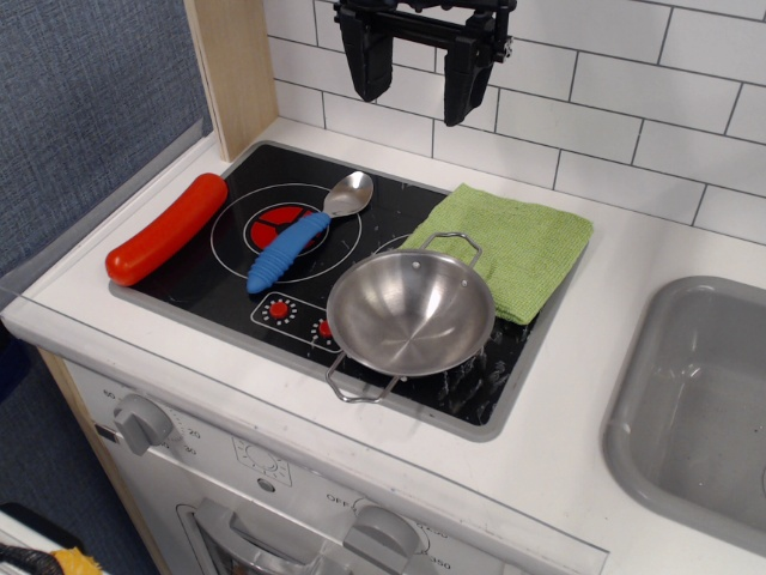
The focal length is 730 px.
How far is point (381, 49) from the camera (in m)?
0.402
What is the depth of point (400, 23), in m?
0.374
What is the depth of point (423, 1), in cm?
35.1
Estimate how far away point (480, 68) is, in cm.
36.3
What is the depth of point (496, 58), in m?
0.355
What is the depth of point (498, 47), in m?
0.351
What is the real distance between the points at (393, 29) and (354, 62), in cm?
2.9
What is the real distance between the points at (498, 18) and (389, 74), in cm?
9.0
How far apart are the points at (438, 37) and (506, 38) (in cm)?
3.5
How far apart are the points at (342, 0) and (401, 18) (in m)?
0.036
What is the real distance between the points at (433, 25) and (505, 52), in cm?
4.0
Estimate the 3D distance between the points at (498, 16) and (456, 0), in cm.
2.1
